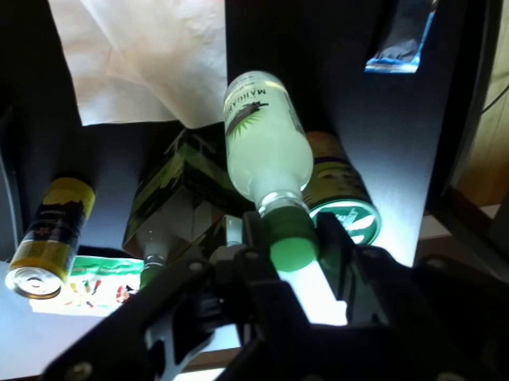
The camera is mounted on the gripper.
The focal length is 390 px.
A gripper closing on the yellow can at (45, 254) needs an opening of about 5.4 centimeters.
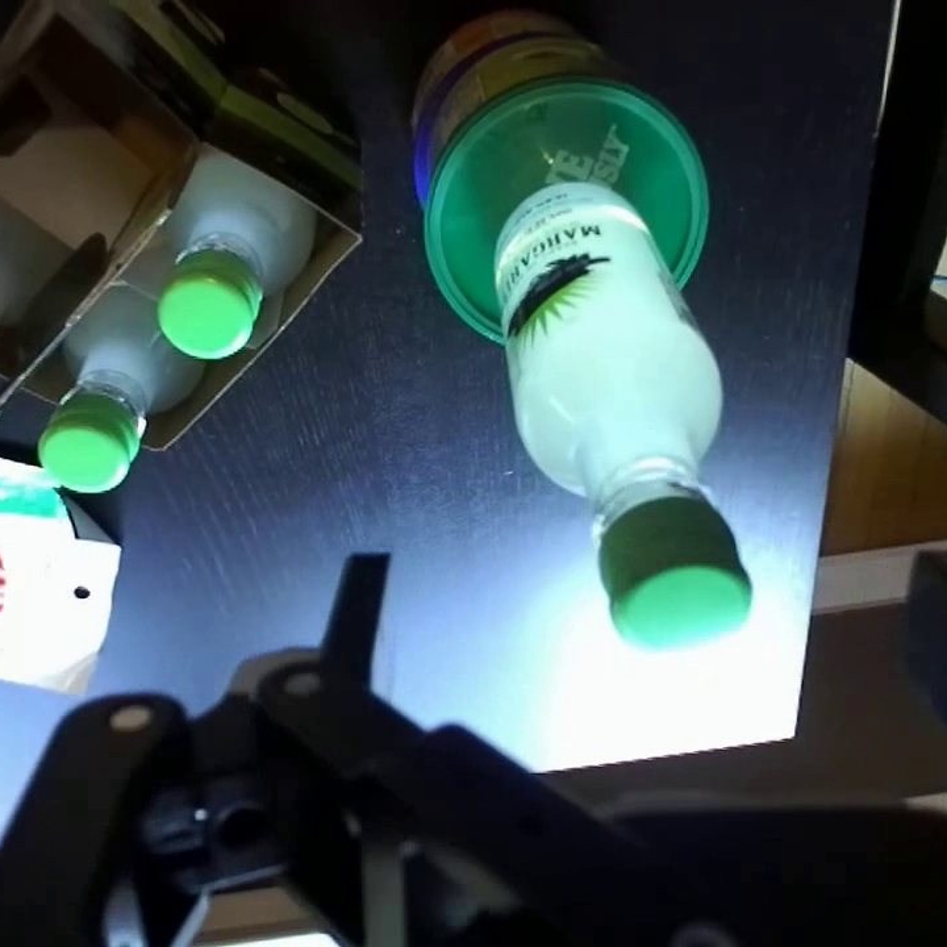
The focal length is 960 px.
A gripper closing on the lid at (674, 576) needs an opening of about 2.4 centimeters.
